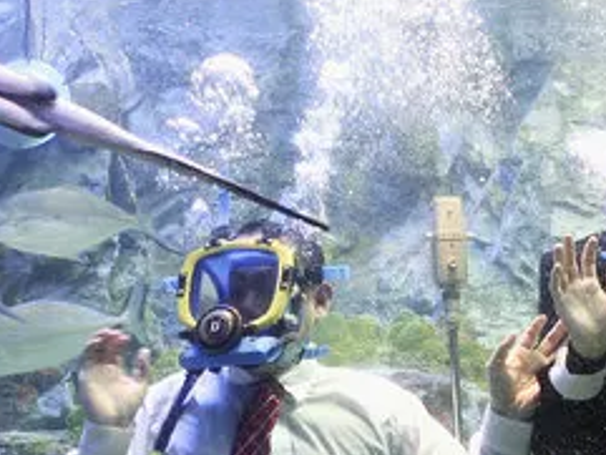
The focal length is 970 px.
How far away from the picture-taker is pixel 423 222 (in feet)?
34.9

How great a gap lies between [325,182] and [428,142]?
1196mm

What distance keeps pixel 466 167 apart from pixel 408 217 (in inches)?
31.7

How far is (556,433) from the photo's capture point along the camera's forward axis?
291 centimetres

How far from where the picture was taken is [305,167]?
1145 centimetres

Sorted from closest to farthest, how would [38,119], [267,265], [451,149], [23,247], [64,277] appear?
[38,119], [267,265], [23,247], [64,277], [451,149]

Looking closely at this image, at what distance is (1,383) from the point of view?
7136mm

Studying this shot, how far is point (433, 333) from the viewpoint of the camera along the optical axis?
7.78m

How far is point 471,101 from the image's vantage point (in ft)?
38.8

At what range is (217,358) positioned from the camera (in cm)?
280

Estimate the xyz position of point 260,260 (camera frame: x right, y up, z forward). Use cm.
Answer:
(-14, -10, 302)

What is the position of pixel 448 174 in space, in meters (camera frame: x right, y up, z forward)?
(1.52, 0.54, 10.88)

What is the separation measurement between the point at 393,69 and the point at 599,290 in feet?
32.3

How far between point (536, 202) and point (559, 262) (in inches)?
295

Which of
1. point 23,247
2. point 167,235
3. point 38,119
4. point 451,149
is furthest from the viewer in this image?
point 451,149

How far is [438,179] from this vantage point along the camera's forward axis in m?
10.9

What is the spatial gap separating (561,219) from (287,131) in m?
3.35

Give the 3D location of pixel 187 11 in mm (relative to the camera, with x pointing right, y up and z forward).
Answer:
(-1523, 2771, 12793)

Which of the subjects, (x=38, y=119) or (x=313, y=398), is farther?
(x=313, y=398)

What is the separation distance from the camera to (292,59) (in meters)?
12.5

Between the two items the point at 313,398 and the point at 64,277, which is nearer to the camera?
the point at 313,398

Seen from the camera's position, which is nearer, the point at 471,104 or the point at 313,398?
the point at 313,398

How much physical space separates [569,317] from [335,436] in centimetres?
77
